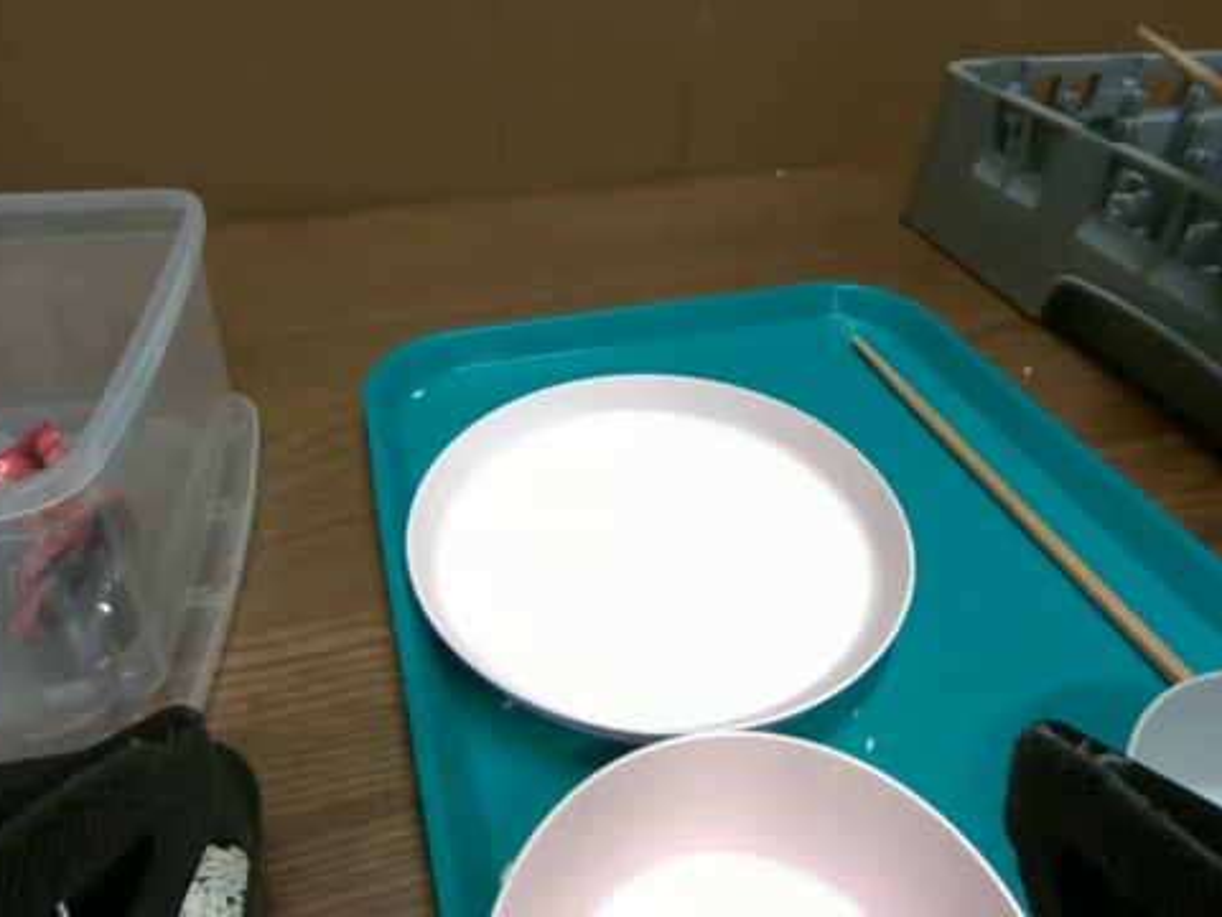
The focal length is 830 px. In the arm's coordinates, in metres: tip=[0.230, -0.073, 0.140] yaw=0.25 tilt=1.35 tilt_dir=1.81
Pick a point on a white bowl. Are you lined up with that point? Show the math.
White bowl: at (734, 824)
Going straight down, the gripper lands: below the image
Offset right in the image: about 0.037 m
Offset up in the image: about 0.056 m
Image right, in the arm's axes = (cos(yaw), sin(yaw)) = (cos(0.25), sin(0.25)) = (0.969, 0.247)
Image up, in the arm's axes = (-sin(yaw), cos(yaw)) = (-0.247, 0.969)
Move = offset right * image right + offset up * image up = 0.037 * (0.969, 0.247) + 0.056 * (-0.247, 0.969) = (0.022, 0.063) m
Goal = tip + move = (0.230, -0.073) + (0.022, 0.063) = (0.252, -0.010) m
Length of the move = sqrt(0.022^2 + 0.063^2) = 0.067 m
Lined up (within 0.02 m)? 0.067 >= 0.02, so no
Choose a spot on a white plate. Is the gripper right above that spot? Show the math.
White plate: at (660, 546)
Going straight down, the gripper lands: below the image
Offset right in the image: about 0.024 m
Offset up in the image: about 0.178 m
Image right, in the arm's axes = (cos(yaw), sin(yaw)) = (cos(0.25), sin(0.25)) = (0.969, 0.247)
Image up, in the arm's axes = (-sin(yaw), cos(yaw)) = (-0.247, 0.969)
Move = offset right * image right + offset up * image up = 0.024 * (0.969, 0.247) + 0.178 * (-0.247, 0.969) = (-0.021, 0.178) m
Goal = tip + move = (0.230, -0.073) + (-0.021, 0.178) = (0.209, 0.105) m
Length of the move = sqrt((-0.021)^2 + 0.178^2) = 0.179 m
Lined up (within 0.02 m)? 0.179 >= 0.02, so no
